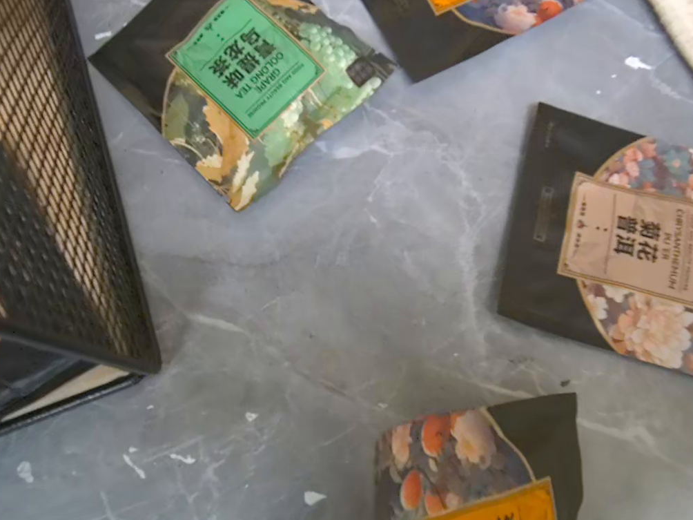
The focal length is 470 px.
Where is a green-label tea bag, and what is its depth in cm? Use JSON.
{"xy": [233, 63], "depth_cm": 17.2}
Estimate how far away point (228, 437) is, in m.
0.15
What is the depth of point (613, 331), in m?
0.16
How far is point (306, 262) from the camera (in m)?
0.16
